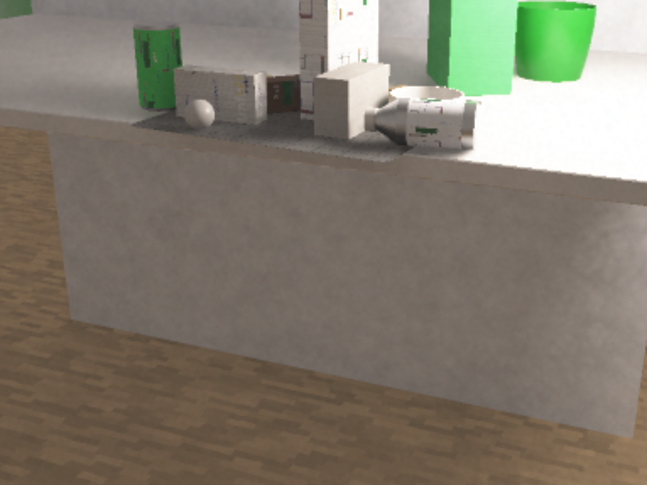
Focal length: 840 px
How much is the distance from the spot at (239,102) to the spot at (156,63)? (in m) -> 0.148 m
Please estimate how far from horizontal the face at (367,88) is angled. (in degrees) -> 90 degrees
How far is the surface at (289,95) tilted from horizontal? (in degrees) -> 90 degrees
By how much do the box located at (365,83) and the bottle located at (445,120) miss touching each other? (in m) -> 0.020 m
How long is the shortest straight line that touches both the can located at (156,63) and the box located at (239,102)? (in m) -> 0.024 m
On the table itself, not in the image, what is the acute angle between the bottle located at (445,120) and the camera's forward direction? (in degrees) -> 75 degrees
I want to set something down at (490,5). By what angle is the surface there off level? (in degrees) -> 90 degrees
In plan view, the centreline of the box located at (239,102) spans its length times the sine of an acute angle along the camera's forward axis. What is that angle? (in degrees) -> 23 degrees
